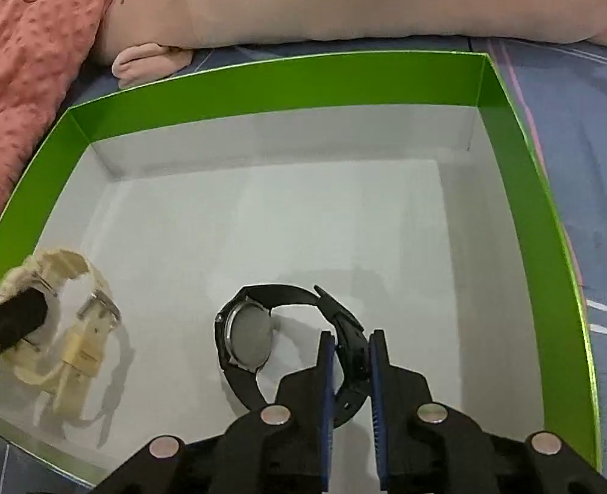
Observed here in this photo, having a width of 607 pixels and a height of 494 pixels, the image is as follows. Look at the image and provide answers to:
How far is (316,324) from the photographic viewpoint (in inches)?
6.86

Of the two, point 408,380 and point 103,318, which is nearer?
point 408,380

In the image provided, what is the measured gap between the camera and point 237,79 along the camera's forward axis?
0.619 ft

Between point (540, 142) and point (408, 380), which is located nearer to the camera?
point (408, 380)

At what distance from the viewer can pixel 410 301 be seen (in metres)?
0.17

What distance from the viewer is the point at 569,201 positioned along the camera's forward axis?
18.3cm

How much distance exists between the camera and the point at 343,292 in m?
0.18

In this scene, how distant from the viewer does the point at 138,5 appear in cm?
31.8

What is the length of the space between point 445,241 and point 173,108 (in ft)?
0.58

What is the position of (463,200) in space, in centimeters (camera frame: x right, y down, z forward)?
(8.9, -2.6, 19.3)

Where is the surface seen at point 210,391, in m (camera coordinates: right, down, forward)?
(-0.046, 0.069, 0.166)

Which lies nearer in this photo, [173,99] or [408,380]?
[408,380]

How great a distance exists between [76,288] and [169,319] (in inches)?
3.37

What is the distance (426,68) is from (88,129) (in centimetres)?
22.8

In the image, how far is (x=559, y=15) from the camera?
8.70 inches

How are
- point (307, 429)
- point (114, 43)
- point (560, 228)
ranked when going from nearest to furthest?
point (307, 429), point (560, 228), point (114, 43)

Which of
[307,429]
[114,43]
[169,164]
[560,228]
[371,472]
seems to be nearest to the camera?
[307,429]

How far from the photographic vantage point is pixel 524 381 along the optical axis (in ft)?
0.39

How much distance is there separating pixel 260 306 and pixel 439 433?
0.11 meters

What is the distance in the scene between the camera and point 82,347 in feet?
0.43

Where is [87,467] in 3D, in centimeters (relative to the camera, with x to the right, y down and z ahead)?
(-11.6, 11.1, 14.3)

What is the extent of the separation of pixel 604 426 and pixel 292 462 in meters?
0.15

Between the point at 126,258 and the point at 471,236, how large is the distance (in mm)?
207
